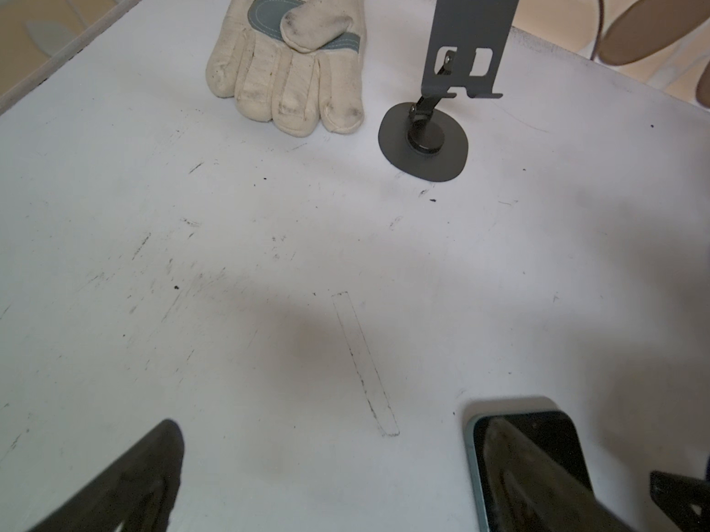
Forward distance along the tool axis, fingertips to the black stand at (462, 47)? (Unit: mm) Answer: 188 millimetres
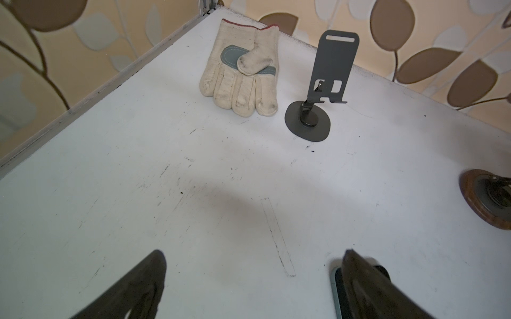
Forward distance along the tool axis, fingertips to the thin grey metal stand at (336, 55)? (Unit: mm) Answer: 209 millimetres
